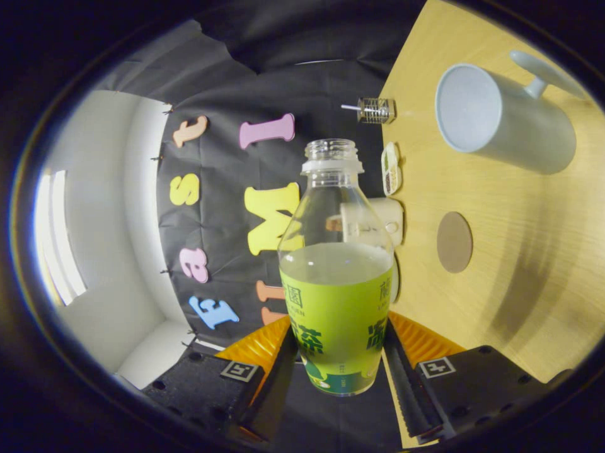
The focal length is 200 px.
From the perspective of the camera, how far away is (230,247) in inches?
39.63

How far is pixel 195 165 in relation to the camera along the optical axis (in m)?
0.987

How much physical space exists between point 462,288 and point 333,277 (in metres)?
0.265

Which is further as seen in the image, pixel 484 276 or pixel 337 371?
pixel 484 276

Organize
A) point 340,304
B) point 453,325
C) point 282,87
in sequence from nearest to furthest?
point 340,304 < point 453,325 < point 282,87

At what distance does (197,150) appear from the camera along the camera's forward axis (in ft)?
3.175

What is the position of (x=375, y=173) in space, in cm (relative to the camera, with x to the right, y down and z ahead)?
(28.8, -24.9, 76.4)

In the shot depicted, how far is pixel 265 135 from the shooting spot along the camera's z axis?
86.6 cm

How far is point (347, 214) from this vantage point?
0.089 metres

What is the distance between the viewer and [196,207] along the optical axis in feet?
3.355

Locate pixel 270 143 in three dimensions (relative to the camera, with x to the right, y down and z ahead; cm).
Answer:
(-16.8, -44.2, 86.9)

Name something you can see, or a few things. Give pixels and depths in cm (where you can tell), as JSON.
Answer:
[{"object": "small oval container", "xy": [391, 168]}, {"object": "uncapped clear bottle", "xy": [336, 296]}, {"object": "pale grey cup", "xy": [500, 119]}, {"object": "round brown coaster", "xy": [454, 242], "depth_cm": 25.5}, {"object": "stick", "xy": [350, 107]}, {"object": "wooden table", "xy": [518, 296]}]

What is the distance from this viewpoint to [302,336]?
0.094 m

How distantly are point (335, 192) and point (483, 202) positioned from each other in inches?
8.78

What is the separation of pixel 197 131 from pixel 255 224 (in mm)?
745

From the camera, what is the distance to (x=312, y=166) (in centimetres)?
9.5

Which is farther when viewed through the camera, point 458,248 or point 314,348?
point 458,248
